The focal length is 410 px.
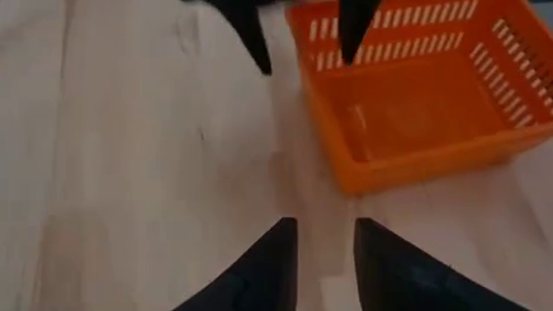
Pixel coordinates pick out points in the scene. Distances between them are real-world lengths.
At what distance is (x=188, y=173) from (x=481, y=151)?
0.16 meters

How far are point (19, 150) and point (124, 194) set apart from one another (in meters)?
0.07

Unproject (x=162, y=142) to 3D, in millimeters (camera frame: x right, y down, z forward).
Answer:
(-69, -8, 253)

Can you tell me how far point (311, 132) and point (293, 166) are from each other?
2.8 cm

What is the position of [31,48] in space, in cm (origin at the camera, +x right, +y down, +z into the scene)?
(-16.6, -7.2, 28.5)

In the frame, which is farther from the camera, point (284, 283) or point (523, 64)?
point (523, 64)

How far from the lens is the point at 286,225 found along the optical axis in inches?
3.89

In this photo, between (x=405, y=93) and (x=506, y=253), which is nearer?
(x=506, y=253)

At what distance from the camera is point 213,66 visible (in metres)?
0.29

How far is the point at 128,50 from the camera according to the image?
11.39 inches

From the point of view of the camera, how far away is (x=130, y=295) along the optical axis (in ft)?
0.68

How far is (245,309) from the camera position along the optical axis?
0.06m

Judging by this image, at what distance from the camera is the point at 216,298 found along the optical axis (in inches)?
2.49

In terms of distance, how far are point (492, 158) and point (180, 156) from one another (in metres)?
0.19

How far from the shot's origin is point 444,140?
26.3 cm

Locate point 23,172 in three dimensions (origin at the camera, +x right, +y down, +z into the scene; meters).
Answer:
(-0.144, 0.010, 0.238)

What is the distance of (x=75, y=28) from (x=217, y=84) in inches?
4.40

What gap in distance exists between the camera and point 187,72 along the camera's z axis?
0.28 meters

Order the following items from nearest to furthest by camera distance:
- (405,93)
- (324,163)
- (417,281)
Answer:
1. (417,281)
2. (324,163)
3. (405,93)

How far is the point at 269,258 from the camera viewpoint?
3.10 inches

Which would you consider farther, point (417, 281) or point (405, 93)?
point (405, 93)

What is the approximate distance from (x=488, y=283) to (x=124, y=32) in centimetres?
28.6

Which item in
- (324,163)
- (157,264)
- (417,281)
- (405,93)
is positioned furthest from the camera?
(405,93)
